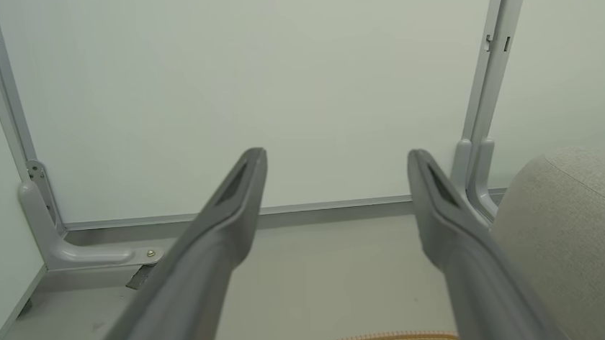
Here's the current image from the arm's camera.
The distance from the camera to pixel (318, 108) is seventy-six centimetres.
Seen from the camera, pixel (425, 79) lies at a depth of seventy-six centimetres.
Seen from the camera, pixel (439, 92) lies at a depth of seventy-nine centimetres.
